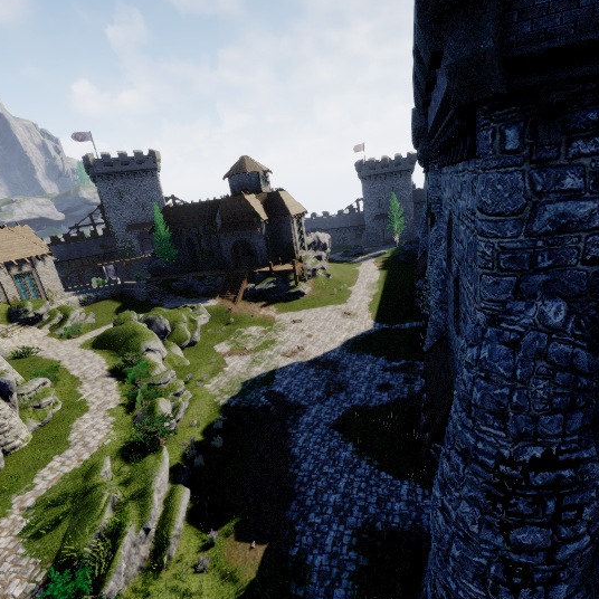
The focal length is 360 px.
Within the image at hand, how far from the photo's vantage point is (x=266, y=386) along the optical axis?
25.1 metres

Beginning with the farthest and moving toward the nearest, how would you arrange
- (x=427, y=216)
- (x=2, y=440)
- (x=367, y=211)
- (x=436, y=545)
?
(x=367, y=211)
(x=427, y=216)
(x=2, y=440)
(x=436, y=545)

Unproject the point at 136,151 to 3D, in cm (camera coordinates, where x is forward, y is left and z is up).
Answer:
(6370, 2755, 2510)

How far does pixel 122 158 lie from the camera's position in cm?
6255

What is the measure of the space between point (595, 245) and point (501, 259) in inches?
59.0

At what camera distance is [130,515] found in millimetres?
13051

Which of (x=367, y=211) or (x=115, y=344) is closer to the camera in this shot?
(x=115, y=344)

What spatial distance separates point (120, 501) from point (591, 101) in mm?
17962

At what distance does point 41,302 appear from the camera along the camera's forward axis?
118 feet

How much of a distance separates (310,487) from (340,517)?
2.19 metres

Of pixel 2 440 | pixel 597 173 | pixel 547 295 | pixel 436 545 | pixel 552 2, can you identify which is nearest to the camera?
pixel 552 2

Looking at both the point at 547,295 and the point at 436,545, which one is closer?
the point at 547,295

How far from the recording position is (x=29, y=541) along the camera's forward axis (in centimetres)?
1297

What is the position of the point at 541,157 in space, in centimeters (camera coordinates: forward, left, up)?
(599, -410, 240)

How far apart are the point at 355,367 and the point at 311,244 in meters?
31.1

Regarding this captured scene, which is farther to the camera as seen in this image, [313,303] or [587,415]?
[313,303]

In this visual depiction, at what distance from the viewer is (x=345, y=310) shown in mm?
38262

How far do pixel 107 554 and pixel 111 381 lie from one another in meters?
14.3

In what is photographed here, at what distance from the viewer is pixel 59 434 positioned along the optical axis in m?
19.3

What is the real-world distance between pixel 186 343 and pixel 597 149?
1265 inches

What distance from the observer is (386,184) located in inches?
2868

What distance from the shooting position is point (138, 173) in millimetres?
64905

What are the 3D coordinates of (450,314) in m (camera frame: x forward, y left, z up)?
(13.21, -5.73, -0.59)
